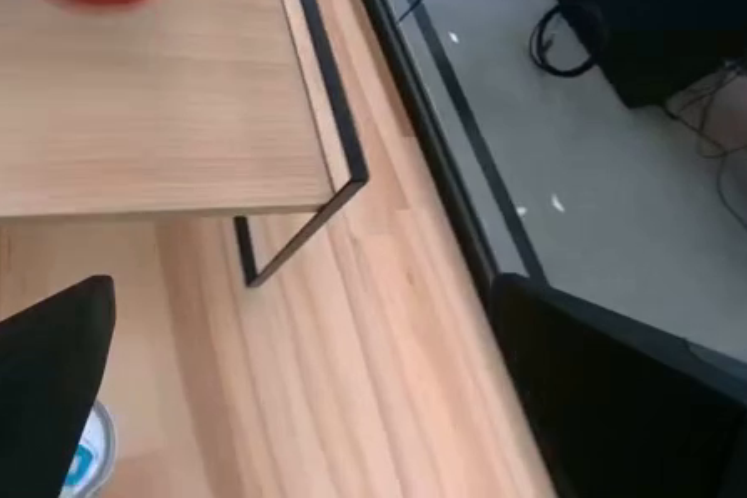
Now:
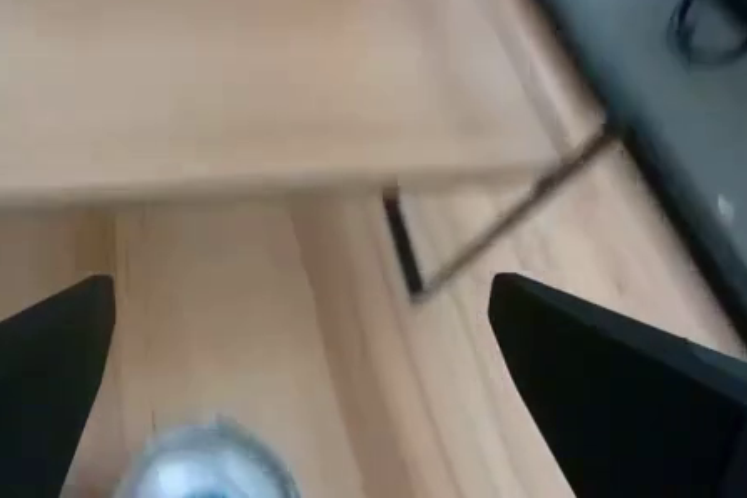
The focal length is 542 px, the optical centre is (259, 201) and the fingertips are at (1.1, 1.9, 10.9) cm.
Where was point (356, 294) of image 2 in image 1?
[202, 282]
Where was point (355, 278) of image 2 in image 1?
[202, 268]
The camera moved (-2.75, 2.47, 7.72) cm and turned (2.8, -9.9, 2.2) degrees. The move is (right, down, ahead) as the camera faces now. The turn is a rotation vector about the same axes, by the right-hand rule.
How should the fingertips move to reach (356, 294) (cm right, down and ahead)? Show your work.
Same point in image 1: (202, 282)
Lens distortion: small
With the camera's turn undone = (202, 282) rotated by (-2.8, 9.9, -2.2) degrees = (300, 309)
Disparity in x = 300 − 356 = -56 px
Pixels from centre = 300 − 259 = 41 px
Depth = (focal length × move right − pixels from centre × move ahead) / disparity = (542 × (-2.75) − 41 × 7.72) / (-56) = (-1490.5 − 316.52) / (-56) = -1807.02 / (-56) = 32.3 cm
Right of the camera = (x − centre x) × depth / focal length = (356 − 259) × 32.3 / 542 = 5.8 cm
Down from the camera = (y − centre y) × depth / focal length = (294 − 201) × 32.3 / 542 = 5.5 cm
From the fingertips = (right, down, depth) − fingertips = (5.8, 5.5, 32.3) − (1.1, 1.9, 10.9) = (4.7, 3.6, 21.4) cm
Would the fingertips close on that exact spot? no
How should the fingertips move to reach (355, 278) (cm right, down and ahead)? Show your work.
Same point in image 1: (202, 268)
Lens distortion: small
With the camera's turn undone = (202, 268) rotated by (-2.8, 9.9, -2.2) degrees = (299, 295)
Disparity in x = 299 − 355 = -56 px
Pixels from centre = 299 − 259 = 40 px
Depth = (focal length × move right − pixels from centre × move ahead) / disparity = (542 × (-2.75) − 40 × 7.72) / (-56) = (-1490.5 − 308.8) / (-56) = -1799.3 / (-56) = 32.1 cm
Right of the camera = (x − centre x) × depth / focal length = (355 − 259) × 32.1 / 542 = 5.7 cm
Down from the camera = (y − centre y) × depth / focal length = (278 − 201) × 32.1 / 542 = 4.6 cm
From the fingertips = (right, down, depth) − fingertips = (5.7, 4.6, 32.1) − (1.1, 1.9, 10.9) = (4.6, 2.7, 21.2) cm
Would the fingertips close on that exact spot? no
